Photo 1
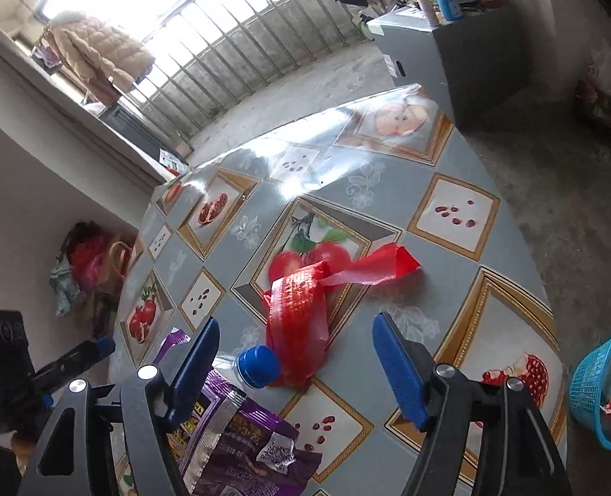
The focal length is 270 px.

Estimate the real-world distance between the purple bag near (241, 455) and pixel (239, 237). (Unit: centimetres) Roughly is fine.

Around 25 centimetres, point to point.

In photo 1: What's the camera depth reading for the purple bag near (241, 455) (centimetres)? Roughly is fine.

Approximately 13 centimetres.

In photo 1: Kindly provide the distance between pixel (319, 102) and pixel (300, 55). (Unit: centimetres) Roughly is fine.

Around 85 centimetres.

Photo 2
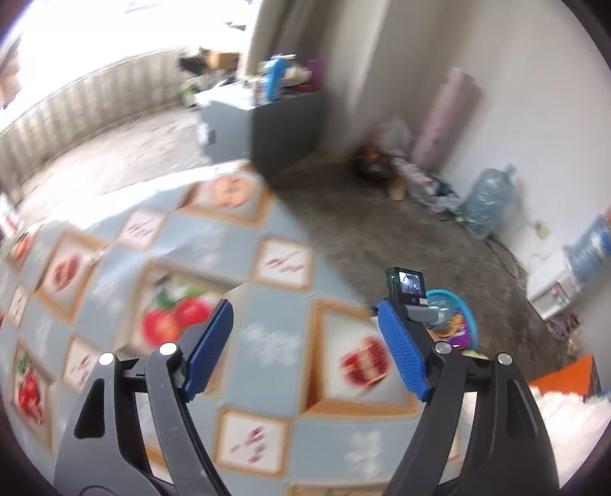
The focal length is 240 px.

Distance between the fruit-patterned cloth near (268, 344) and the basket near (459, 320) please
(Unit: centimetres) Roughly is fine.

Looks like 65 centimetres.

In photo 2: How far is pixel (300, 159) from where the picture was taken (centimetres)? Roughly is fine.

Approximately 127 centimetres.

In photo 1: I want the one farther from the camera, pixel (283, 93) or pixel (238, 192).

Pixel (283, 93) is the more distant one.

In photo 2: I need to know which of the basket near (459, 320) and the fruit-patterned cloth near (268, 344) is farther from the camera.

That would be the basket.

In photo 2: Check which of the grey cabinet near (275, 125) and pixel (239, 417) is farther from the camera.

That would be the grey cabinet near (275, 125).

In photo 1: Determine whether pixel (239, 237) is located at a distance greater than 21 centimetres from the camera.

yes

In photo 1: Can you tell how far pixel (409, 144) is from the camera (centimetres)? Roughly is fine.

I'd say 25 centimetres.

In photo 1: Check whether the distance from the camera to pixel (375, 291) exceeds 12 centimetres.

yes

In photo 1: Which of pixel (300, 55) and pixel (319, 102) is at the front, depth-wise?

Closer: pixel (319, 102)

